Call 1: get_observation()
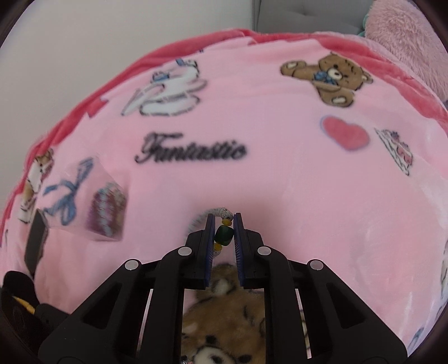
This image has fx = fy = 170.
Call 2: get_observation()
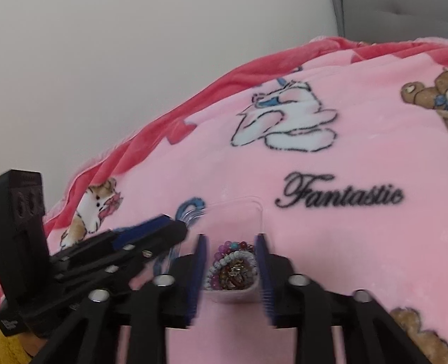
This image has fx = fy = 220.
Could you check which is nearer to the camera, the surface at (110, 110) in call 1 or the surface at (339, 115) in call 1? The surface at (339, 115) in call 1.
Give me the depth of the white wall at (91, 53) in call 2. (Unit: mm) 497 millimetres.
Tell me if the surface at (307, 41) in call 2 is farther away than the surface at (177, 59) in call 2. Yes.
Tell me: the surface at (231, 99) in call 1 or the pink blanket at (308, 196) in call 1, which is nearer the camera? The pink blanket at (308, 196) in call 1.
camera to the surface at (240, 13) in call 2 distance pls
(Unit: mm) 601 millimetres.
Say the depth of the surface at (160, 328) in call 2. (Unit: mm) 55 millimetres.
